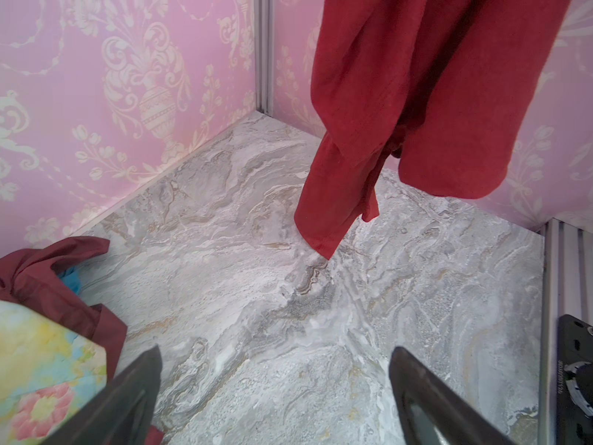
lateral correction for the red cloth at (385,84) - right
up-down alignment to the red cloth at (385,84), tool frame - 0.088 meters up
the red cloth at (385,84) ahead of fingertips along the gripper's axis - 0.133 meters
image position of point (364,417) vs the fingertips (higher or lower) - lower
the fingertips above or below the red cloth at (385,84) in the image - below
